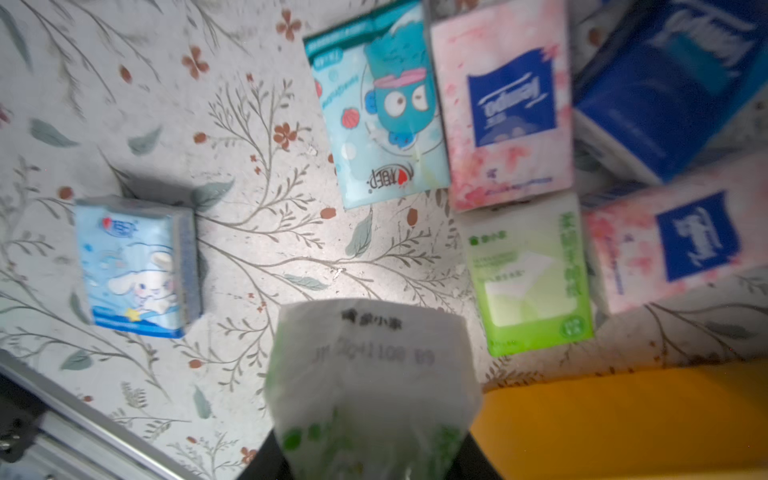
Since the pink-and-white pack @ (500,49) won't move, the teal cartoon pack @ (369,59) must go to the right in the image to meet it.
Measured against the teal cartoon pack @ (369,59), the green-white tissue packet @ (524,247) falls to the right in the image.
Sliding the green-white tissue packet over to the teal cartoon pack @ (369,59) would move it in the image in this vertical direction: up.
The vertical direction in the picture that takes the green-white tissue packet to the pink-and-white pack @ (500,49) is up.
